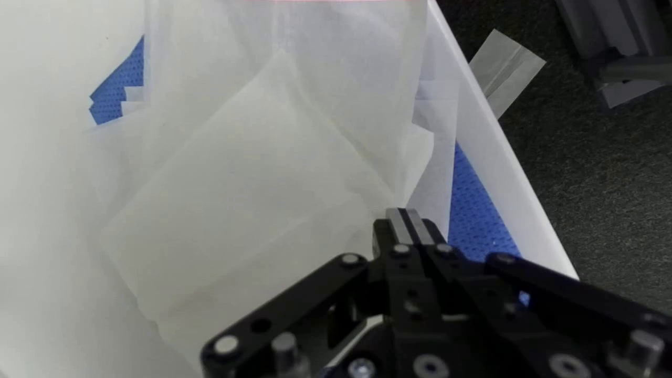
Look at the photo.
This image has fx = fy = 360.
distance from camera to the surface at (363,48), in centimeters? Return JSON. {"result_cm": 17.3}
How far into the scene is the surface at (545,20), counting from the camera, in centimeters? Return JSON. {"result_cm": 88.5}
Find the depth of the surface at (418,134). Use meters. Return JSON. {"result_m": 0.173}
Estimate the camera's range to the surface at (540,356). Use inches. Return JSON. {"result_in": 2.8}
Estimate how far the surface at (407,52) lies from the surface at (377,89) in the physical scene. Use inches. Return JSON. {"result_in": 0.8}
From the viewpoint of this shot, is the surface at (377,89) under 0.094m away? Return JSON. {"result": false}
